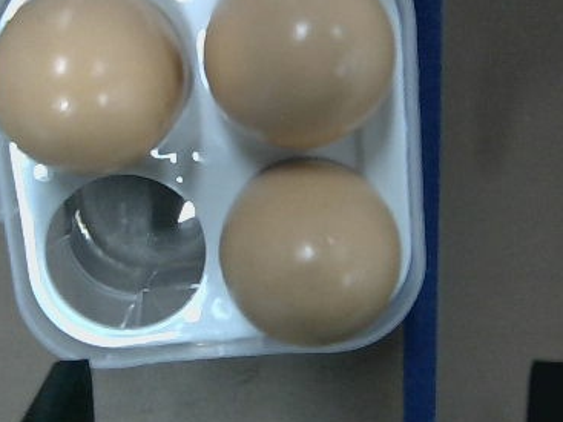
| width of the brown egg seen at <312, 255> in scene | 0.040 m |
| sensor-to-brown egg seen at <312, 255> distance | 0.151 m |
